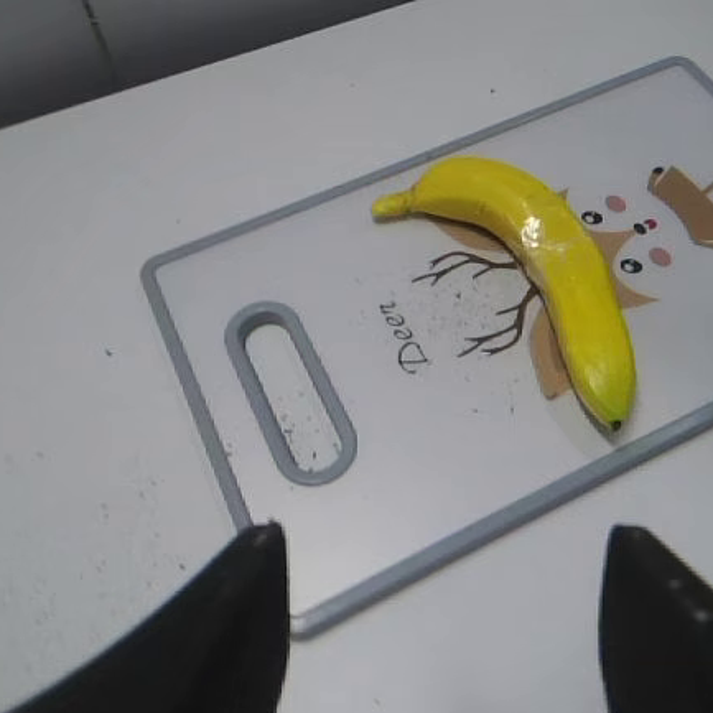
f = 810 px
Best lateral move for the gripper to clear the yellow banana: left.
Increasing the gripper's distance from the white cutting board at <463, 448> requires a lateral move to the left.
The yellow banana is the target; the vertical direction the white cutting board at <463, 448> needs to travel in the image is up.
